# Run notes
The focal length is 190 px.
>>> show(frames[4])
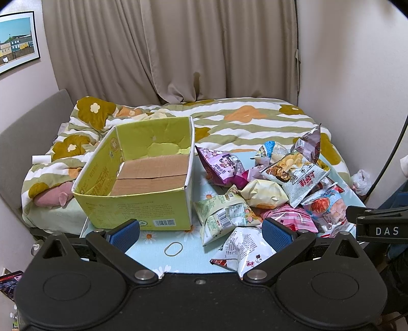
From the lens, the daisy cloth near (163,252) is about 35.9 centimeters away.
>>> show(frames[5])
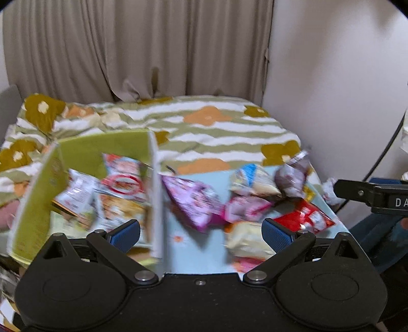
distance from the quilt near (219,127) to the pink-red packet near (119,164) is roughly 75.0 centimeters
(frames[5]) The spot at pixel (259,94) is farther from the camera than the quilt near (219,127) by 45.9 centimeters.
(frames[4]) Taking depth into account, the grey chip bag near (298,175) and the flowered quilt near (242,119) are 88.3 centimeters apart.
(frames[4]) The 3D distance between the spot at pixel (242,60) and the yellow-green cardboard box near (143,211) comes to 151.5 centimeters.
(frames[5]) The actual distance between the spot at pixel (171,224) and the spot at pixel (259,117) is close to 102.0 centimeters.
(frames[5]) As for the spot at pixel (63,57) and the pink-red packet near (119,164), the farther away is the spot at pixel (63,57).
